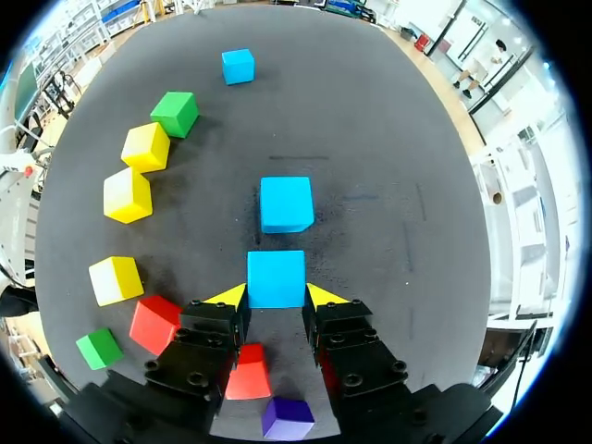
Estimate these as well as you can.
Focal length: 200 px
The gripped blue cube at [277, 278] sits 9.4 cm from the camera.
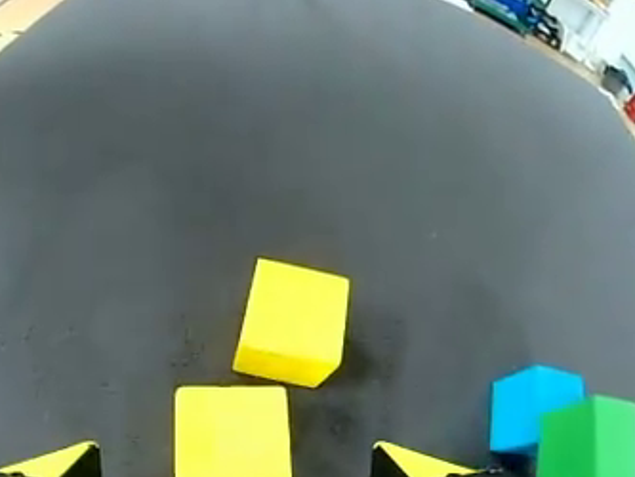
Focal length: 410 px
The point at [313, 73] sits 24.6 cm from the camera.
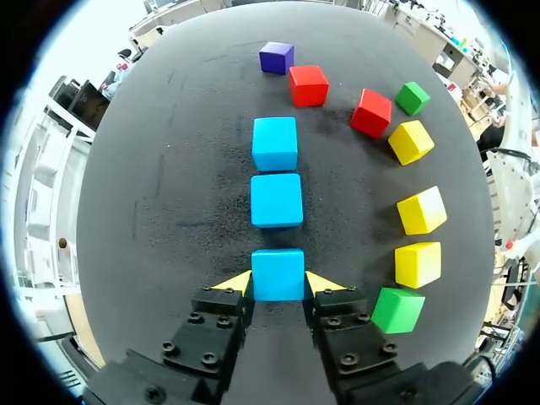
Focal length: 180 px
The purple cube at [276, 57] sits 14.0 cm from the camera.
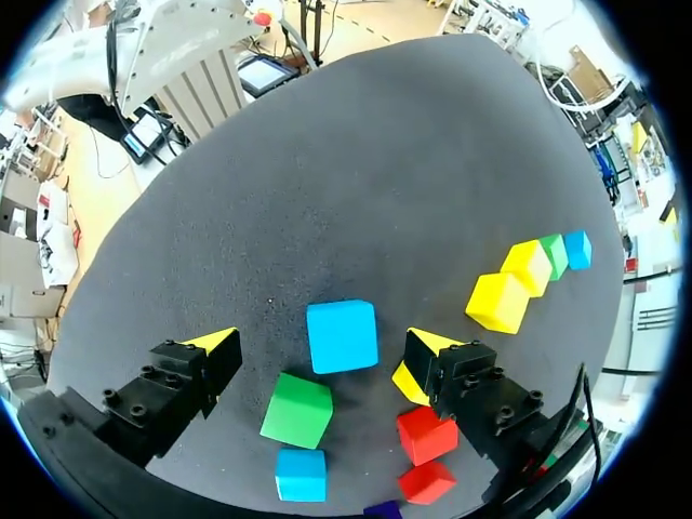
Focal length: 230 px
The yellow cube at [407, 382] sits 10.4 cm from the camera.
